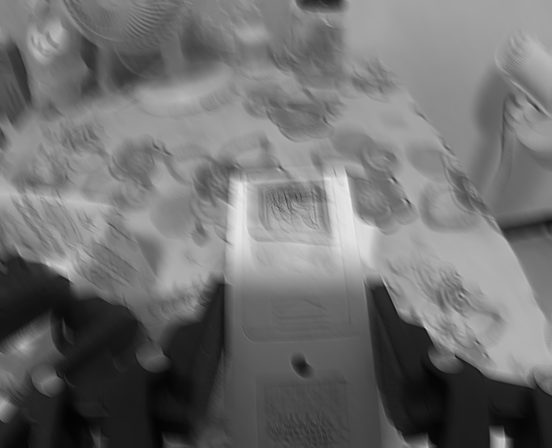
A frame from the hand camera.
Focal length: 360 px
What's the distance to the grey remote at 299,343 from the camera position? 10.0 cm.
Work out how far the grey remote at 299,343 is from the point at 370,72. 56.6 cm.
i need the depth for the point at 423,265 29.8 cm.
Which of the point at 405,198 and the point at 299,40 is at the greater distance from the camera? The point at 299,40.
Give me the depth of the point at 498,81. 67.8 cm.
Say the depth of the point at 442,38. 60.8 cm.
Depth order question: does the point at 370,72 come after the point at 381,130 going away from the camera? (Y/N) Y.
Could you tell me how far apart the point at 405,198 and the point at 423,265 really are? 8.5 cm.
